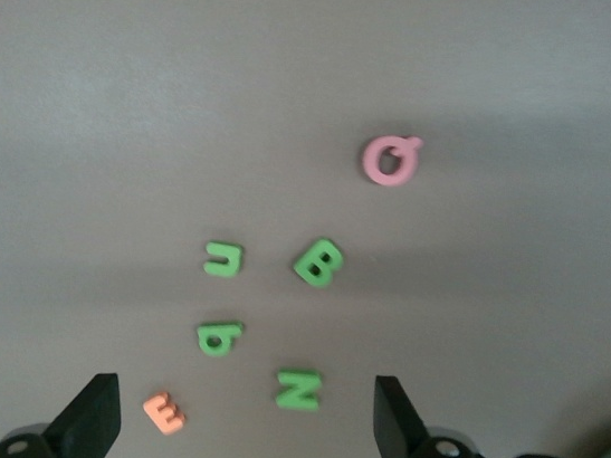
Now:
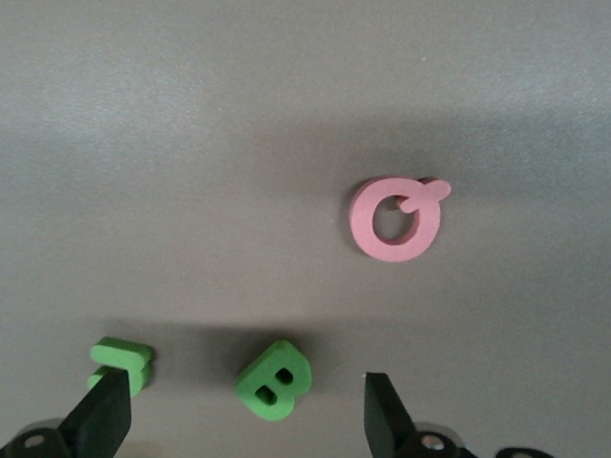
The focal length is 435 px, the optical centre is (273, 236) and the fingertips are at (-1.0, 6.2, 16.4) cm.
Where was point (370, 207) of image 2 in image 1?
[376, 153]
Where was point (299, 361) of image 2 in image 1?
[335, 248]
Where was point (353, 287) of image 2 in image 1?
[367, 204]
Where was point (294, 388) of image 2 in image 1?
[332, 265]
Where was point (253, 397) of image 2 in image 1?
[306, 272]
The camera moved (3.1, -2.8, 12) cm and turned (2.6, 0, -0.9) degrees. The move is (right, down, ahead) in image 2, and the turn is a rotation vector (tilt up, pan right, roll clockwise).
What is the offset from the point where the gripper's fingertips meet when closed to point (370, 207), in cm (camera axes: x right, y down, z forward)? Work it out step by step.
In image 1: (376, 153)
Lens distortion: small
With the camera's turn undone = (376, 153) rotated by (-2.6, 0, 0.9) degrees = (376, 175)
Disparity in y = 175 - 207 = -32 px
Pixels from centre = 175 - 236 = -61 px
Depth = (focal length * move down - pixels from centre * move ahead) / disparity = (435 * (-2.8) - (-61) * 12) / (-32) = (-1218 - (-732)) / (-32) = -486 / (-32) = 15.2 cm
Right of the camera = (x - centre x) * depth / focal length = (370 - 273) * 15.2 / 435 = 3.4 cm
Down from the camera = (y - centre y) * depth / focal length = (207 - 236) * 15.2 / 435 = -1.0 cm
Offset = (right, down, depth) - fingertips = (3.4, -1.0, 15.2) - (-1.0, 6.2, 16.4) = (4.4, -7.2, -1.2) cm
Between the fingers? no
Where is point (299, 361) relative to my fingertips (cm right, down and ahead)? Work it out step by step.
In image 1: (335, 248)
Lens distortion: small
With the camera's turn undone = (335, 248) rotated by (-2.6, 0, 0.9) degrees = (335, 269)
Disparity in y = 269 - 361 = -92 px
Pixels from centre = 269 - 236 = 33 px
Depth = (focal length * move down - pixels from centre * move ahead) / disparity = (435 * (-2.8) - 33 * 12) / (-92) = (-1218 - 396) / (-92) = -1614 / (-92) = 17.5 cm
Right of the camera = (x - centre x) * depth / focal length = (299 - 273) * 17.5 / 435 = 1.0 cm
Down from the camera = (y - centre y) * depth / focal length = (361 - 236) * 17.5 / 435 = 5.0 cm
Offset = (right, down, depth) - fingertips = (1.0, 5.0, 17.5) - (-1.0, 6.2, 16.4) = (2.0, -1.2, 1.1) cm
Between the fingers? maybe
